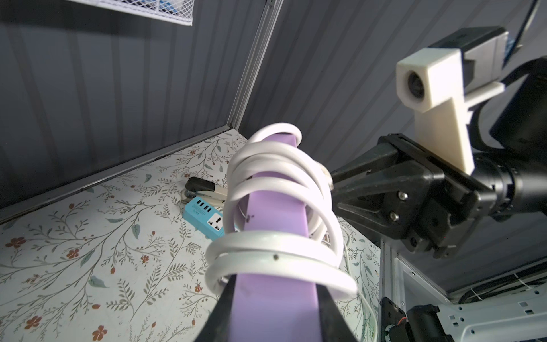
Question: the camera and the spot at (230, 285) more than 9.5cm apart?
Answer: no

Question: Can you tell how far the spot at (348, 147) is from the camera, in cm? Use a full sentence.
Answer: The estimated depth of the spot at (348, 147) from the camera is 63.9cm.

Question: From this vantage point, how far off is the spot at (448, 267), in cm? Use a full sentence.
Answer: The z-distance from the camera to the spot at (448, 267) is 64.0cm.

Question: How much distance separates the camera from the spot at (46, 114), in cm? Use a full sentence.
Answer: From the lens, the spot at (46, 114) is about 31.1cm away.

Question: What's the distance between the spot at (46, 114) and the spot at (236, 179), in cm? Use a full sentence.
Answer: Measured in 3D, the distance from the spot at (46, 114) to the spot at (236, 179) is 40.9cm.

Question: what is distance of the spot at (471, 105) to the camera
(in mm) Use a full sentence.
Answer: Relative to the camera, the spot at (471, 105) sits at a depth of 119mm.

